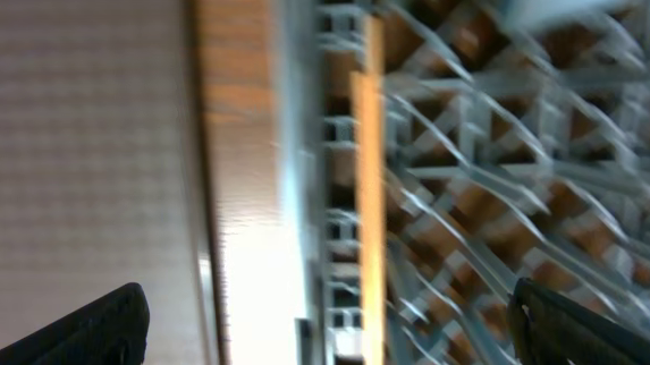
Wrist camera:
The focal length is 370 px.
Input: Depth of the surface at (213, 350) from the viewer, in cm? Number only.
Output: 29.0
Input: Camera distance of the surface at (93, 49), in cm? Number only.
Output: 24.5
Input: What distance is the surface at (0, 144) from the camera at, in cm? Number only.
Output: 26.0
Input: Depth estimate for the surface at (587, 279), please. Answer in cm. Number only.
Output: 25.9
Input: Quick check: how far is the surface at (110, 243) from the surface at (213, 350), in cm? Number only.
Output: 11.5
